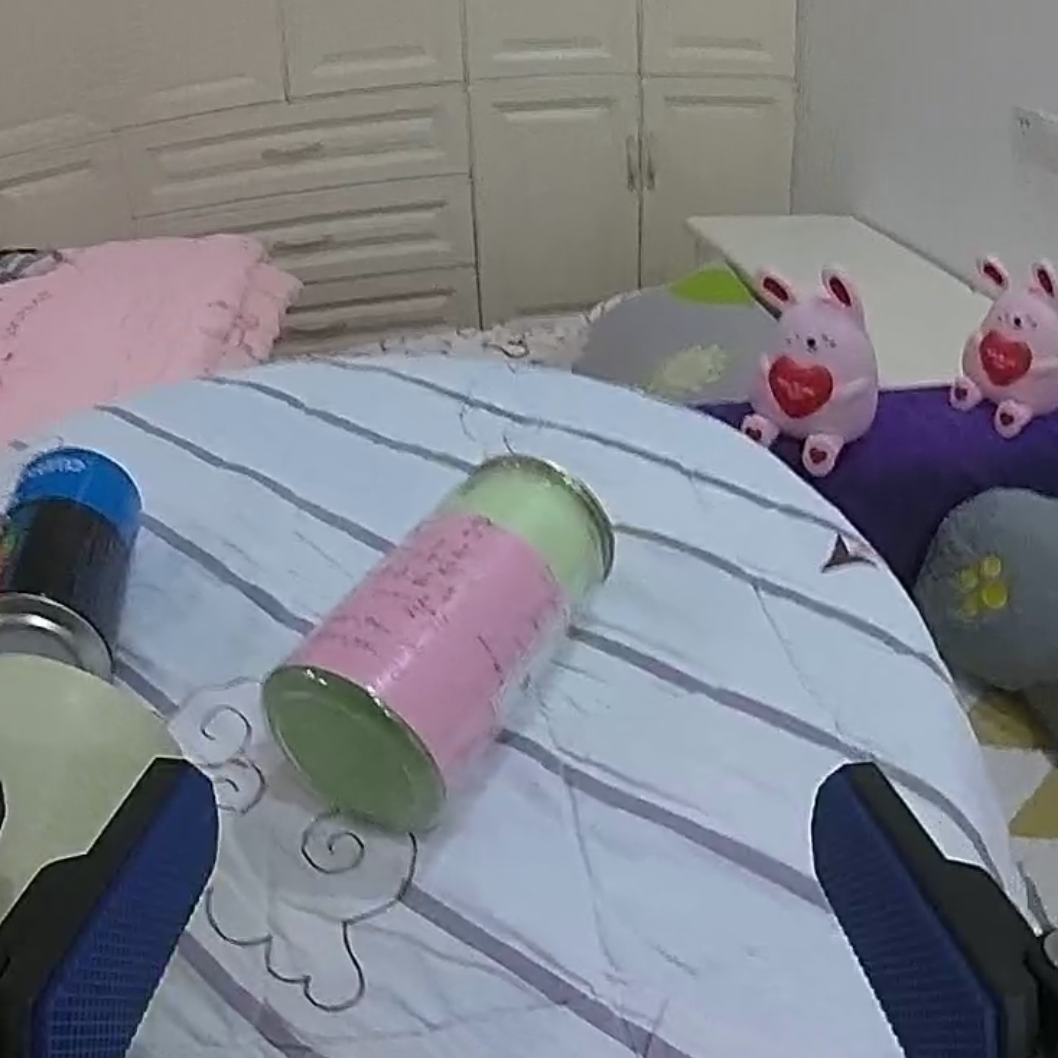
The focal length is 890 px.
Operator: Give your best guess for how wide the pink-green can at (384, 707) is.
(A) 0.06 metres
(B) 0.08 metres
Robot: (A)
Operator: What depth does the camera see the pink-green can at (384, 707) at?
(A) 0.85 metres
(B) 0.13 metres
(C) 0.24 metres
(D) 0.45 metres
Robot: (C)
Operator: How far is the blue-black can at (72, 524) from me, looking through this camera?
(A) 0.20 metres
(B) 0.34 metres
(C) 0.12 metres
(D) 0.56 metres
Robot: (B)
Operator: How far are the blue-black can at (72, 524) and the pink-green can at (384, 707) from each other?
(A) 0.18 metres
(B) 1.41 metres
(C) 0.71 metres
(D) 0.36 metres
Robot: (A)
